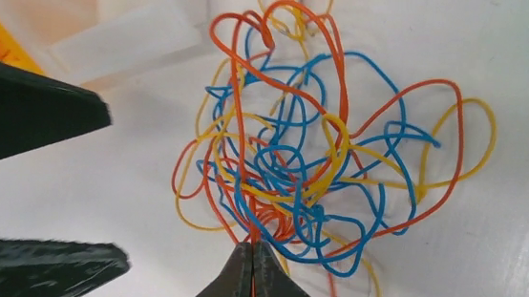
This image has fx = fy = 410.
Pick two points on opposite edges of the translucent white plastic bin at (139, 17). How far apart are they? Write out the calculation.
Physical size ≈ 12.3 cm
Edges: (3, 26), (203, 26)
Size in the image = 203 - 3 = 200 px
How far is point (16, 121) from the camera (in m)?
0.178
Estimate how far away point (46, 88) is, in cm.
17.2
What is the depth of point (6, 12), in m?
0.248
